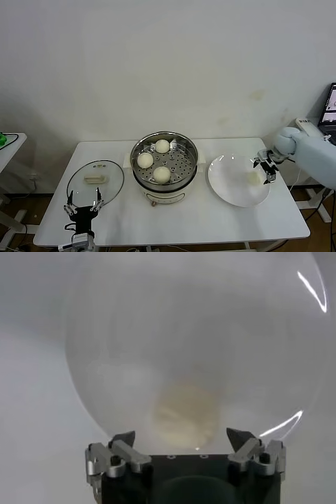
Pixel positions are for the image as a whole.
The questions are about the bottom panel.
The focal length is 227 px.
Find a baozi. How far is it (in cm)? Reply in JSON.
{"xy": [185, 415], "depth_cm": 28.4}
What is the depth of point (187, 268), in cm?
25.9
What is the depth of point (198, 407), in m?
0.285
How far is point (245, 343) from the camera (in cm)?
28.2
